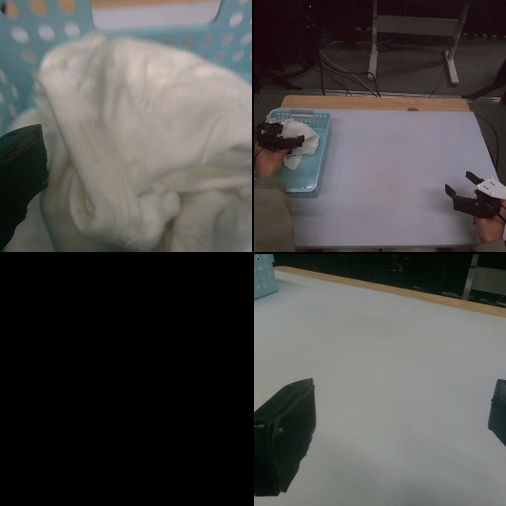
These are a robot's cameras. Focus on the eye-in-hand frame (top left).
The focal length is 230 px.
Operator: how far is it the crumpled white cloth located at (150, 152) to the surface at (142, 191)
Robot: That's roughly 1.4 centimeters.
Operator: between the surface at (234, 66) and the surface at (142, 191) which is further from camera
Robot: The surface at (234, 66) sits farther back.
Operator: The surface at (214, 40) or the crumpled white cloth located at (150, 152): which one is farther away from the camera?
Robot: The surface at (214, 40), by depth.
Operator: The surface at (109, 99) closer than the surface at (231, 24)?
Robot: Yep
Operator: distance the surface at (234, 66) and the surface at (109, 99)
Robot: approx 14.2 centimeters
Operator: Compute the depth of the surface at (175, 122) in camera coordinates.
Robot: The surface at (175, 122) sits about 8.6 centimeters away.
